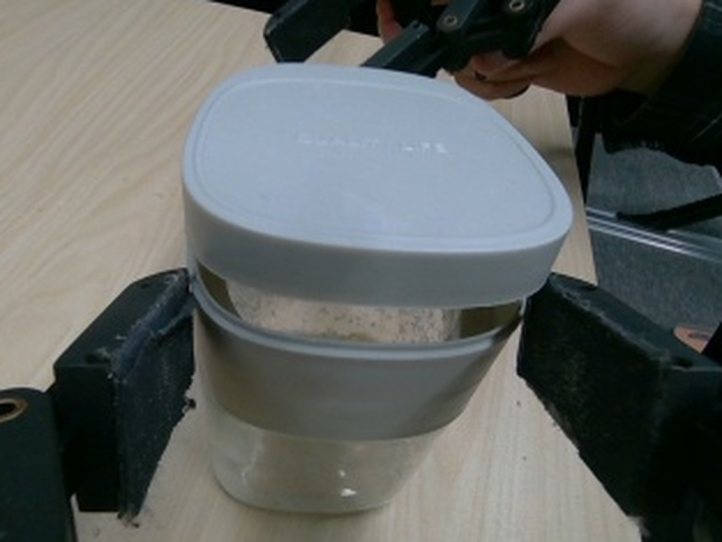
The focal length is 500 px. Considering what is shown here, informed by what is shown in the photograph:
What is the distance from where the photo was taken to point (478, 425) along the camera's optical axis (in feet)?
0.657

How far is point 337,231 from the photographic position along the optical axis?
71 mm

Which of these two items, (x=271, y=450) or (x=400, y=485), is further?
(x=400, y=485)

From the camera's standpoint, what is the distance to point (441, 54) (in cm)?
18.6

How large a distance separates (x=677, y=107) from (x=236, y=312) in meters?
0.286

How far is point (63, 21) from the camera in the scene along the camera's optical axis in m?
0.364

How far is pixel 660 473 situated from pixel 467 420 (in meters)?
0.130

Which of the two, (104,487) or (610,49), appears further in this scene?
(610,49)

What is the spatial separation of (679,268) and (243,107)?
1.437 m

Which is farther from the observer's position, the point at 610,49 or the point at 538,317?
the point at 610,49

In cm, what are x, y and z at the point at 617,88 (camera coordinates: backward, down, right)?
(-28.0, -9.7, 13.6)

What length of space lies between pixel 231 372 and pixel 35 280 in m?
0.170

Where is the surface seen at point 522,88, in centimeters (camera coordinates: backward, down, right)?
(-27.0, -9.6, 8.4)

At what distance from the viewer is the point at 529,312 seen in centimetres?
9.7

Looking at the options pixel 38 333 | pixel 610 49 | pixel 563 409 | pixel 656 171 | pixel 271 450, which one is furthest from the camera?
pixel 656 171

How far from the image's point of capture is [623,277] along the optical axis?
1.236 m

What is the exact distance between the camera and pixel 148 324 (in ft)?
0.243

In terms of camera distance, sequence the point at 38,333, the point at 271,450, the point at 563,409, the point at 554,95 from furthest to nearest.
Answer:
the point at 554,95 > the point at 38,333 > the point at 271,450 > the point at 563,409

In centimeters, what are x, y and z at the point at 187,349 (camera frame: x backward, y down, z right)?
(-8.7, 1.4, -3.1)

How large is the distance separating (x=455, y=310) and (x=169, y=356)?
4.7 cm

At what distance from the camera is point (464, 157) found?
9.2 cm

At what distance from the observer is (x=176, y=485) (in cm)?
16.4

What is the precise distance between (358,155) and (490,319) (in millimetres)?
36
